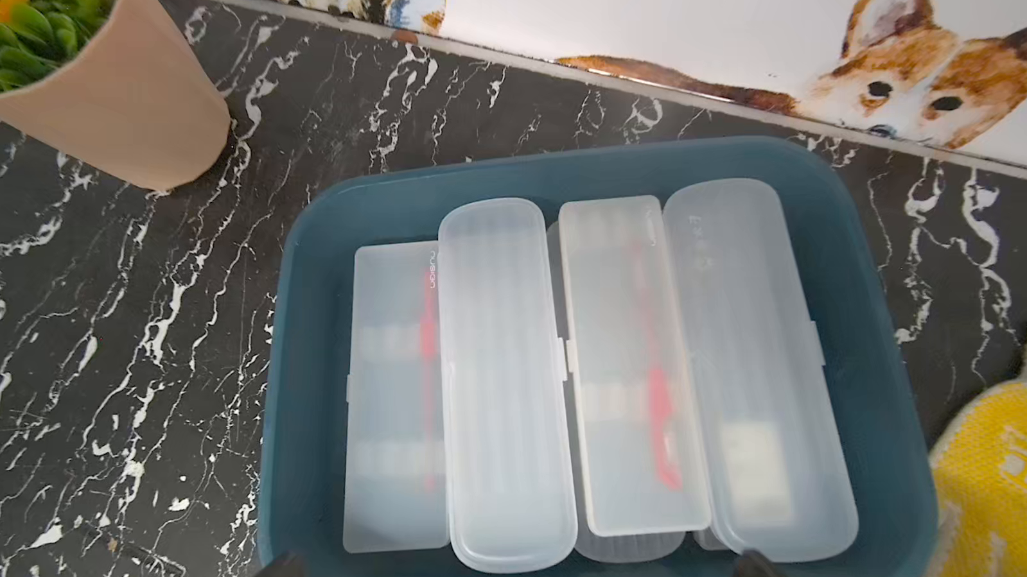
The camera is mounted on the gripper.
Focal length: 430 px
Looking at the frosted white pencil cases seen at 508,392, how wide is it (inches)? Roughly is fine.
I'd say 3 inches.
Find the distance between the blue storage box seen at 295,337 and the camera. Give it in inches. Roughly is fine.
The depth is 11 inches.
